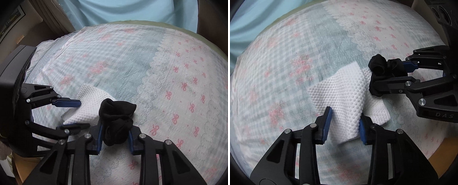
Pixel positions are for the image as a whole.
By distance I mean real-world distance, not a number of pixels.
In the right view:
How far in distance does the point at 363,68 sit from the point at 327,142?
4.88 inches

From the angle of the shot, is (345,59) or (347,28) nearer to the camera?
(345,59)

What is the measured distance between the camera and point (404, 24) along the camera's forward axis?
171 mm

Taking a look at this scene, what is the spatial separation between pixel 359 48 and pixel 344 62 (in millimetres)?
40

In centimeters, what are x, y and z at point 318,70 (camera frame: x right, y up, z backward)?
(-4.1, 2.7, -13.4)

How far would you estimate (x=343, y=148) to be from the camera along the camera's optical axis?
104mm

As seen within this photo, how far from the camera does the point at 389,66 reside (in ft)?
0.290

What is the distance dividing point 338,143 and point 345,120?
38 mm

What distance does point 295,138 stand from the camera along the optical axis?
0.062 metres

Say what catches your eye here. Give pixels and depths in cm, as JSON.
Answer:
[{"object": "quilted floral bedspread", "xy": [290, 60], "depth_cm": 14.2}, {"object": "folded white dimpled cloth", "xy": [344, 91], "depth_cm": 10.9}]

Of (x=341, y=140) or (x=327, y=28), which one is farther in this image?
(x=327, y=28)

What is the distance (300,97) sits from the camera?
12.3cm

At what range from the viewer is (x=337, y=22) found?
167 mm

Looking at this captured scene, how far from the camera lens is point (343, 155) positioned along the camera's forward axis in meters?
0.101

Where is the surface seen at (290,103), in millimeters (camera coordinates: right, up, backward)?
(-87, -26, -121)

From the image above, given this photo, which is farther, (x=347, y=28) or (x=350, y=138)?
(x=347, y=28)

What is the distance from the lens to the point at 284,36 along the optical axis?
163 millimetres

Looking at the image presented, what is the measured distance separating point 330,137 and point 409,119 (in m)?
0.129
